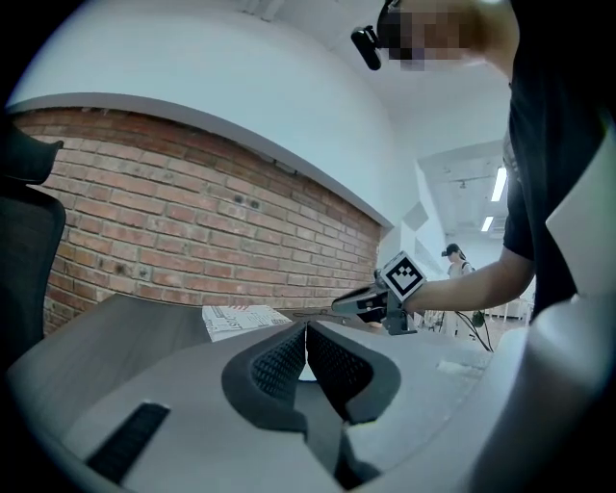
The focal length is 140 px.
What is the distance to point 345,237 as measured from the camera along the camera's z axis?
938 millimetres

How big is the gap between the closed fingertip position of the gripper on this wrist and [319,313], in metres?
0.66

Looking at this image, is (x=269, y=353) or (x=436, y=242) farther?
(x=436, y=242)

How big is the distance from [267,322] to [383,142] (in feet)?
5.28

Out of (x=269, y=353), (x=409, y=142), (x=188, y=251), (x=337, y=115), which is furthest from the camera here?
(x=409, y=142)

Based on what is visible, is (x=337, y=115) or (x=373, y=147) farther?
(x=373, y=147)

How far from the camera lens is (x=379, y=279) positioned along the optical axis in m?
0.28

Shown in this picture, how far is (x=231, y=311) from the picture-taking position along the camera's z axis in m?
0.43

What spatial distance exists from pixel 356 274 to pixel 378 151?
1.02m

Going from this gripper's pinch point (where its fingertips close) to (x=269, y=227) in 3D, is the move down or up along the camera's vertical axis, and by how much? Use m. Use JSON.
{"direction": "up", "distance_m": 0.140}

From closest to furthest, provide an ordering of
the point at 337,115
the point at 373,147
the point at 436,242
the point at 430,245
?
the point at 337,115 → the point at 373,147 → the point at 430,245 → the point at 436,242

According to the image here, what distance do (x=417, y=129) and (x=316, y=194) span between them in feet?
5.05

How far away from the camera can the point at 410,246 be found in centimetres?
119.2

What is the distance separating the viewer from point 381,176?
99.9cm

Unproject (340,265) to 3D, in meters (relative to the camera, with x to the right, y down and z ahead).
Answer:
(0.205, 0.117, 0.910)

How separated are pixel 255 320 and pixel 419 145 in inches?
76.17

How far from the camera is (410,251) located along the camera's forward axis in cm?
119.0

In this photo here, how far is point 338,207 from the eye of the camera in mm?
902

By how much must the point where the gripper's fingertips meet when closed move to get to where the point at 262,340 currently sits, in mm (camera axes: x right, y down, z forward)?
(-36, 3, -32)

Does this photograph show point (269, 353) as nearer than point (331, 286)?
Yes

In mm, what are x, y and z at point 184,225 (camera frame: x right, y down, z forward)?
(-449, -77, 432)

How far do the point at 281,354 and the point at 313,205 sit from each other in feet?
2.51

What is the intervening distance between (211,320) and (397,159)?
1742 millimetres

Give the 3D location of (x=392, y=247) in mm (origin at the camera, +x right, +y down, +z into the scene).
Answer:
(699, 8, 1113)

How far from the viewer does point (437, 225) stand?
2.53m

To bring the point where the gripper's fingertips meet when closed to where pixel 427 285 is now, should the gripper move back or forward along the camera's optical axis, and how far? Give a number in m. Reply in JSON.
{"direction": "forward", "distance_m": 0.112}

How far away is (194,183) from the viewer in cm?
44.5
